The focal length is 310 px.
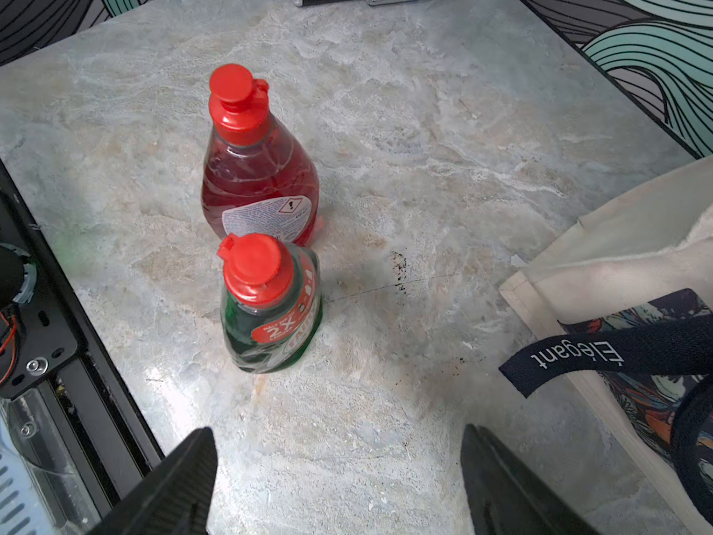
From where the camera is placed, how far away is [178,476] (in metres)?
0.08

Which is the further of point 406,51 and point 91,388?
point 406,51

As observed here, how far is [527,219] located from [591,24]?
1.110 feet

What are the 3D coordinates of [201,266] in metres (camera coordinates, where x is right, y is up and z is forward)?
(-0.168, 0.001, 0.327)

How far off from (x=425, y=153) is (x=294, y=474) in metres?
0.37

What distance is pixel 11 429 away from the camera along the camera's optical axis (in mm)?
256

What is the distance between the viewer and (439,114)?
0.43m

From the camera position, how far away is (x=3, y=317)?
0.27 m

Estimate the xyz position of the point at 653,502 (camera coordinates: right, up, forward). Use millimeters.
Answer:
(284, -212, 326)

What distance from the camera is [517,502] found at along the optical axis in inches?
2.98

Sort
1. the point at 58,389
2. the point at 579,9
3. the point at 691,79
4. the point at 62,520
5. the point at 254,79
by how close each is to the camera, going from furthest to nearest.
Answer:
the point at 579,9, the point at 691,79, the point at 58,389, the point at 62,520, the point at 254,79

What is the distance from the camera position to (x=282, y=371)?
308mm

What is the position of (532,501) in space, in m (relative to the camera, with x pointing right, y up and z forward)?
(0.038, -0.047, 0.072)

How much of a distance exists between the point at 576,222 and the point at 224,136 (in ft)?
1.37

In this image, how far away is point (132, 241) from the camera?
1.062 ft

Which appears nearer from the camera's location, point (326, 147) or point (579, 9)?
point (326, 147)

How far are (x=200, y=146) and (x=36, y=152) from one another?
0.605ft

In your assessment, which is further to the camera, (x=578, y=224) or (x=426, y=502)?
(x=578, y=224)

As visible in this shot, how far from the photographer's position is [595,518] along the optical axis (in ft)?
1.03

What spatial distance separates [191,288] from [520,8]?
61.7cm

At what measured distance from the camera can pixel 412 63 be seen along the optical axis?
0.45 meters

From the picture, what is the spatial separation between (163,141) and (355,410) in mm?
363

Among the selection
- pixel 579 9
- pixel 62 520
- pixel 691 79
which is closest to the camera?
pixel 62 520
